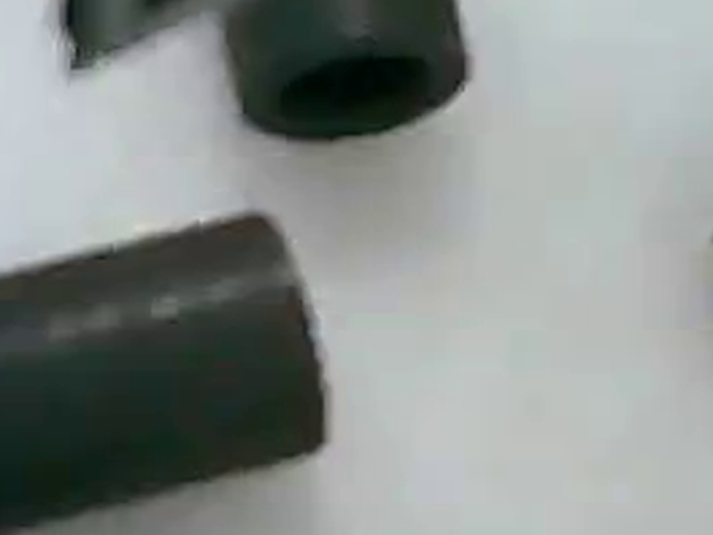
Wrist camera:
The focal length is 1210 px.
(1) Less than 50 centimeters between the lens and the spot at 587,252? (Y/N)
Solution: Y.
(2) Roughly how far is the spot at 673,312 from the spot at 163,528 in the actual scene? (Unit: centimeters) Just the number.
Solution: 10.2
(3) Tell me how far into the scene the spot at 230,525 sits, measured from the camera. (Unit: centimeters) Just the number.
Solution: 22.3
(4) Estimate the real-world distance between the spot at 330,82 and the spot at 357,493. (Unit: centimeters) Just the number.
Solution: 7.4
(5) Can you tell how far the spot at 673,312 is from the camera? (Unit: centimeters) Just the number.
Solution: 22.2
(6) How far is the spot at 230,525 located from the spot at 587,252? (Unit: centimeters) Just the number.
Solution: 8.2
(7) From the camera, how far is the spot at 357,493? (Unit: centimeters) Just the number.
Solution: 22.3
